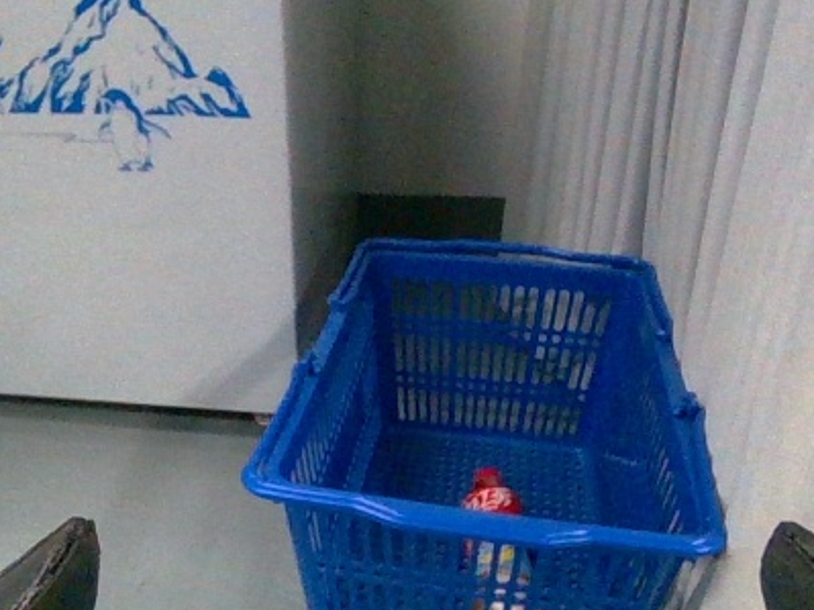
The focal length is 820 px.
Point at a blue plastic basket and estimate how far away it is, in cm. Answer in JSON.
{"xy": [464, 358], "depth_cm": 90.5}
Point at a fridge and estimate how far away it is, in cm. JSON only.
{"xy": [74, 82], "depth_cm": 74.4}
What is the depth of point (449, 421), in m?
0.941
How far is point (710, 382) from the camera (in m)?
0.585
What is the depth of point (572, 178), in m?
0.934
